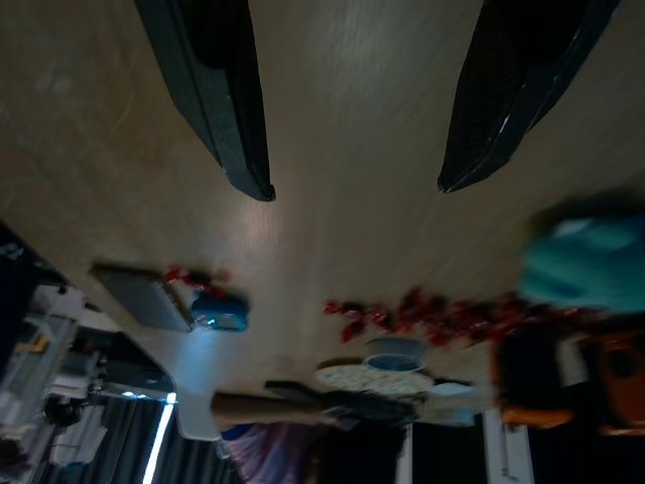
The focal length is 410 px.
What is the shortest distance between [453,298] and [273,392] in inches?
23.22

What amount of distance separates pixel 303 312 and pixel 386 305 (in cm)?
10.3

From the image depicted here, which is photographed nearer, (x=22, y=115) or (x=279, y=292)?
(x=22, y=115)

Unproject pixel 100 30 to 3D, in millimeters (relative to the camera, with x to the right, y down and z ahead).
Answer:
(-109, -101, 201)

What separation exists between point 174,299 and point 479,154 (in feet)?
1.58

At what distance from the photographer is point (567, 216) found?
0.28 m

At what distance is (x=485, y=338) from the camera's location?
0.49 metres

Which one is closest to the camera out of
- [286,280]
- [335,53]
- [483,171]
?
[483,171]

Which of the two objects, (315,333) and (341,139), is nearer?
(341,139)

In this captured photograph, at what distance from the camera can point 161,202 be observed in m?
0.33

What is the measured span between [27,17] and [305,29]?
13.4 cm

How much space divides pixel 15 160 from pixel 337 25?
0.26 metres

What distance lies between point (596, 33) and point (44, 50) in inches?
9.83

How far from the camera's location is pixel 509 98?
72 mm

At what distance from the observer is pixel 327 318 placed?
0.50m

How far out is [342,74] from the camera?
207mm

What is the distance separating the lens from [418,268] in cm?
37.9

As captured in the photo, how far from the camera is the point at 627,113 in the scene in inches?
8.09

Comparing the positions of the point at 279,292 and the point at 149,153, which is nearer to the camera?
the point at 149,153

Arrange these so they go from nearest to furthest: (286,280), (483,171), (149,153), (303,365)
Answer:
(483,171)
(149,153)
(286,280)
(303,365)

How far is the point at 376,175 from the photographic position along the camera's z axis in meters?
0.27

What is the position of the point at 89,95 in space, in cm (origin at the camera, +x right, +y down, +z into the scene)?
(-13.6, -8.3, 23.9)

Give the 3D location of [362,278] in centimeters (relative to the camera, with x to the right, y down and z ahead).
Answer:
(4.0, 4.1, 40.8)
